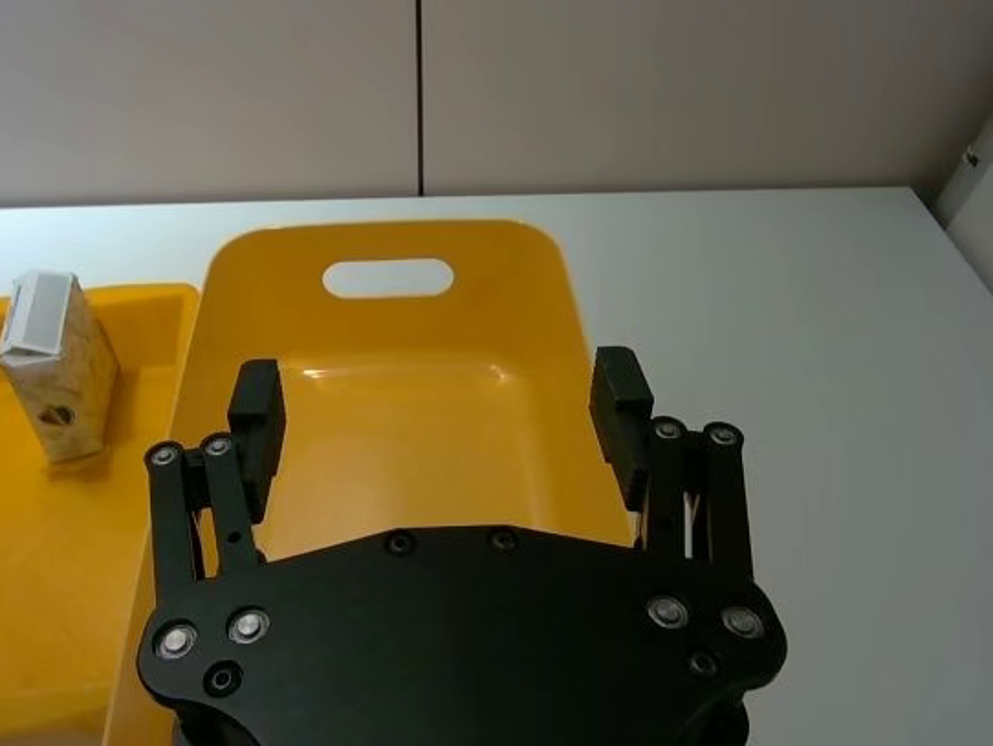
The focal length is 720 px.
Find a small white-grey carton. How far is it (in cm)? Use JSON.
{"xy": [61, 371], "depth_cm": 40.9}
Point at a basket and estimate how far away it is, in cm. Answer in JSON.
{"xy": [387, 279], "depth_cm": 57.6}
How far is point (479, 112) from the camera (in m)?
0.57
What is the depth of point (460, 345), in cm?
51.2
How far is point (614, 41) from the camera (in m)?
0.52
